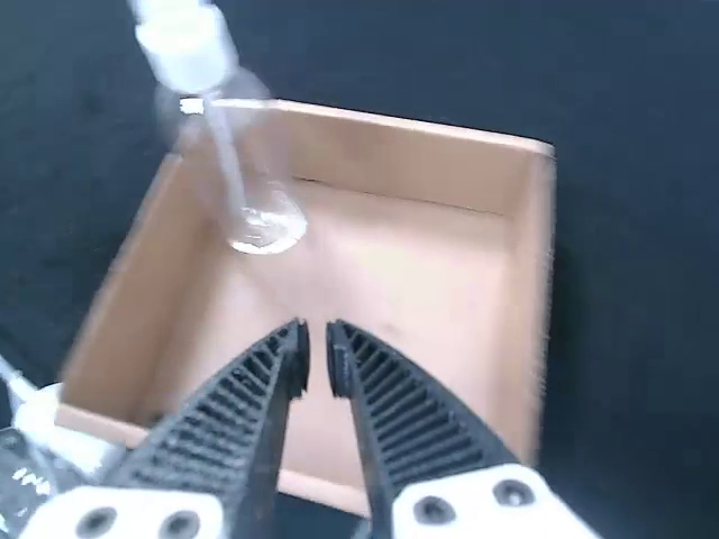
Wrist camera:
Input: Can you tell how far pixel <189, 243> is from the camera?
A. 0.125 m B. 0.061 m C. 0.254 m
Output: C. 0.254 m
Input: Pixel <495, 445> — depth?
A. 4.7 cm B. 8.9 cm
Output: B. 8.9 cm
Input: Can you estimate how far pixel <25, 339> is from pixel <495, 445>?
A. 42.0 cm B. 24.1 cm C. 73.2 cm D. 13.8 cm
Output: B. 24.1 cm
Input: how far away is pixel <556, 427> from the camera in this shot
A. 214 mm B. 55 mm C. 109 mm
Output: A. 214 mm
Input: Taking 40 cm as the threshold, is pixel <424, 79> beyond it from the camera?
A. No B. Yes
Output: A. No
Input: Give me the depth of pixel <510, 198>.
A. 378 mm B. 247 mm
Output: B. 247 mm
